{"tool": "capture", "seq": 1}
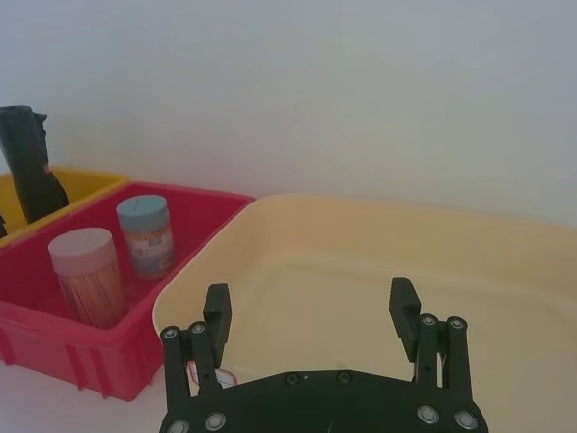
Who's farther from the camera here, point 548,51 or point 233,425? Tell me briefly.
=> The farther one is point 548,51.
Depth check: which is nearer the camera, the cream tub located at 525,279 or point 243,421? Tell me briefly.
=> I'd say point 243,421.
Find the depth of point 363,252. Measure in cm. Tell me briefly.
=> 41.0 centimeters from the camera.
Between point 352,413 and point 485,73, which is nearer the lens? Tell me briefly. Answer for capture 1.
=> It's point 352,413.
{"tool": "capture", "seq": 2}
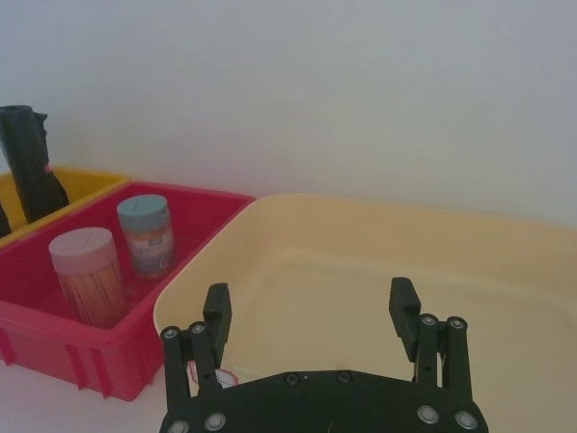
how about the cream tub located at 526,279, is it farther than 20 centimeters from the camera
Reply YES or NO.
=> YES
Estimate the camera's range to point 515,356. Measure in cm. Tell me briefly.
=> Approximately 30.0 centimeters.
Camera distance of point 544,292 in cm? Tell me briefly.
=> Estimated at 35.4 centimeters.
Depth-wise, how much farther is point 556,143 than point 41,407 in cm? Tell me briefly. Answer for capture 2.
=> by 7.7 centimeters
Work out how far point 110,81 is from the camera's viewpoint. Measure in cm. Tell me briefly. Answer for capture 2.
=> 47.8 centimeters or so.
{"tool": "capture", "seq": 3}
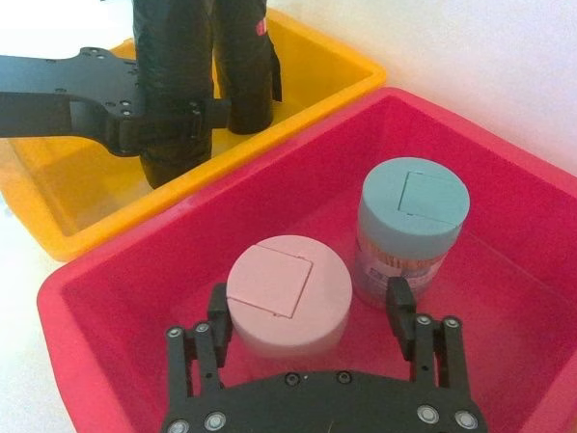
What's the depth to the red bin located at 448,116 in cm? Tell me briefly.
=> Roughly 22.8 centimeters from the viewpoint.
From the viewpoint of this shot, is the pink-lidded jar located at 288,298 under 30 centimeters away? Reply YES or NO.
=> YES
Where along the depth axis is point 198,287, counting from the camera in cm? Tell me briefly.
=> That's 23.0 centimeters.
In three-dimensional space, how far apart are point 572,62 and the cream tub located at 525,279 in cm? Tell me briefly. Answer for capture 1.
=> ~19.7 centimeters
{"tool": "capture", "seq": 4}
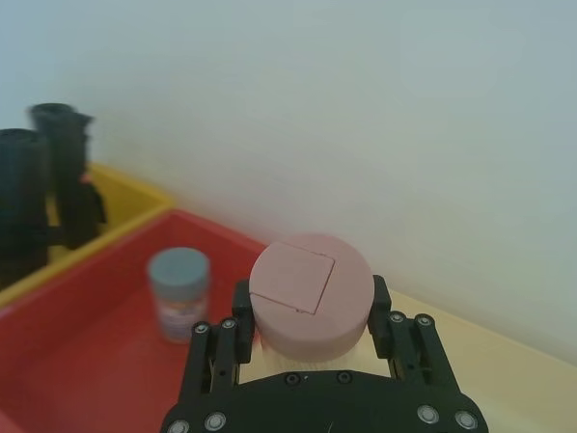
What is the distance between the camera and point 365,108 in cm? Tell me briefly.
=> Close to 30.7 centimeters.
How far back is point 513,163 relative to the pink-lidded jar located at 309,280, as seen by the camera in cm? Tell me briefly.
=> Something like 11.0 centimeters.
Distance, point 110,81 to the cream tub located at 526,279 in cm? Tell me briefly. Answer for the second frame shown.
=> approx 52.2 centimeters
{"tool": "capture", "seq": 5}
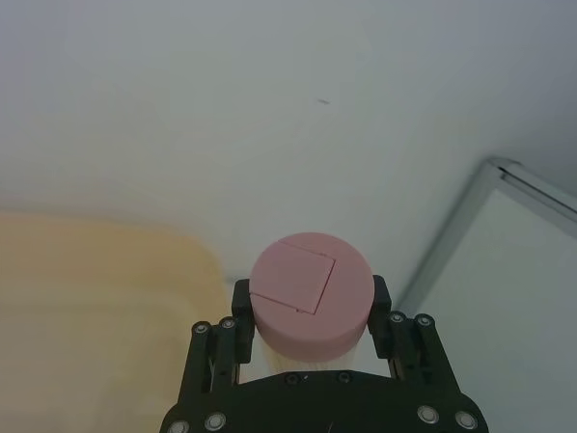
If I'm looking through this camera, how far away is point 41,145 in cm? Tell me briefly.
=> Roughly 31.7 centimeters.
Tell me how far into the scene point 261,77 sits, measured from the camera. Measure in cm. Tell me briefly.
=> Approximately 33.3 centimeters.
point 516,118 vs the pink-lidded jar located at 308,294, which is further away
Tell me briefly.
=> Looks like point 516,118.
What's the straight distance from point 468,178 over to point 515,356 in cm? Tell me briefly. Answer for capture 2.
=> Around 17.3 centimeters, point to point.
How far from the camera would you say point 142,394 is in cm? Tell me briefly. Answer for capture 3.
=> That's 17.8 centimeters.
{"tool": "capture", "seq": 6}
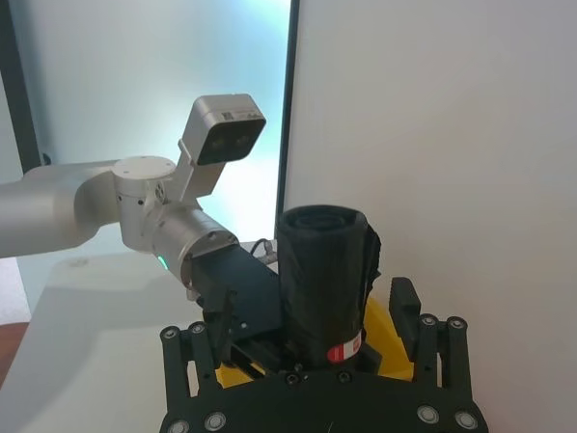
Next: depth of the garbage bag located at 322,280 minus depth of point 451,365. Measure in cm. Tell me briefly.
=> 4.6 centimeters more distance.
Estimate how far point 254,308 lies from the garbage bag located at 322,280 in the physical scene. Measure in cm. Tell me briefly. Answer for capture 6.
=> It comes to 7.5 centimeters.
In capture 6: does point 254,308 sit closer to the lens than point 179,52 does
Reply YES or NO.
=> YES
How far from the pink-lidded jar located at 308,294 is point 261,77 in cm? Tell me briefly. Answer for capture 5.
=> roughly 23.8 centimeters
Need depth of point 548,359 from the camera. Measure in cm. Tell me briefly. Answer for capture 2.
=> Roughly 29.6 centimeters from the viewpoint.
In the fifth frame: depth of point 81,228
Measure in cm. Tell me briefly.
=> Roughly 32.7 centimeters from the viewpoint.
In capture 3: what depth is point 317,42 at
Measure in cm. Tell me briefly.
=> Roughly 28.8 centimeters from the viewpoint.
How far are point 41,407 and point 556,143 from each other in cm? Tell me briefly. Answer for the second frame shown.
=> 47.8 centimeters
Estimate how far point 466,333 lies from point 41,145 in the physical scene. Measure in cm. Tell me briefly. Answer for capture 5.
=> ~51.5 centimeters
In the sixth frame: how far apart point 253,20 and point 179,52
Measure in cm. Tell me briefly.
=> The distance is about 17.8 centimeters.
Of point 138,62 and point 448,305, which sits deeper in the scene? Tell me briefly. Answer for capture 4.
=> Point 138,62 is further.
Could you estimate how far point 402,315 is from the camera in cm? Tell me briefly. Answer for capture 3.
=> Around 15.4 centimeters.
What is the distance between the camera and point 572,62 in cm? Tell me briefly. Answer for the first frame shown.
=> Point 572,62 sits about 31.7 centimeters away.
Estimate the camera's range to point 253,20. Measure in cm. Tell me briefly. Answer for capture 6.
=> Looks like 84.6 centimeters.
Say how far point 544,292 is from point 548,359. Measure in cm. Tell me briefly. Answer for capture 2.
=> About 8.1 centimeters, straight-line.
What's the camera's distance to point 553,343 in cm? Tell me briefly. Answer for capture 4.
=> Close to 30.6 centimeters.
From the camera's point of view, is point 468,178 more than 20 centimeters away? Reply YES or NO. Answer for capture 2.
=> YES
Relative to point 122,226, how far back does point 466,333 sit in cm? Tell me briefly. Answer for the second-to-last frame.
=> Around 15.2 centimeters deeper.
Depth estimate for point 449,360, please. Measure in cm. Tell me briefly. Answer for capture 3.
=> 13.4 centimeters from the camera.
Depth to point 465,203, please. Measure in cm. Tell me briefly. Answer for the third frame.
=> Close to 16.2 centimeters.
